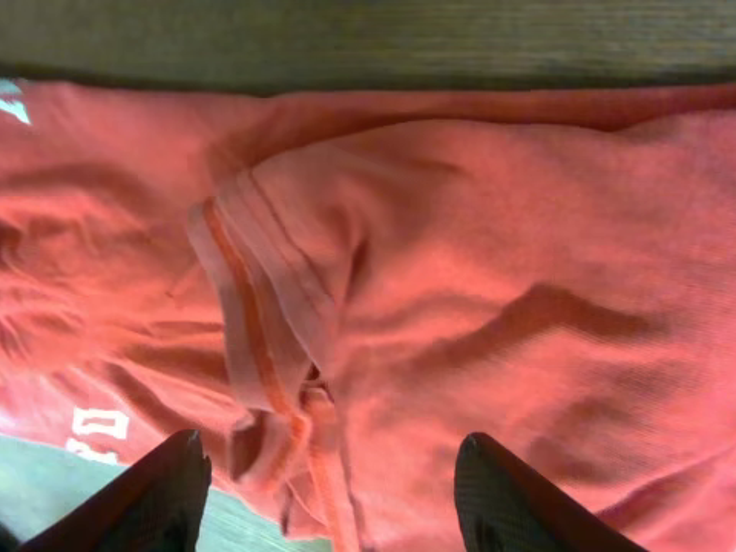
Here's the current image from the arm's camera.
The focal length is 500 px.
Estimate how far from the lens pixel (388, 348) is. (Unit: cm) 16.8 centimetres.
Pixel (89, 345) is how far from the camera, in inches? 9.7 inches.
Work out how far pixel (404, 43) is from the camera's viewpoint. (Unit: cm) 15.7 centimetres.
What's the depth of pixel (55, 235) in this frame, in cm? 22.3 centimetres.
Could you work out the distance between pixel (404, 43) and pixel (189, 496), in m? 0.140 metres.
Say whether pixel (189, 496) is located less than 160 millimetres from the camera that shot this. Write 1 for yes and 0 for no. 1
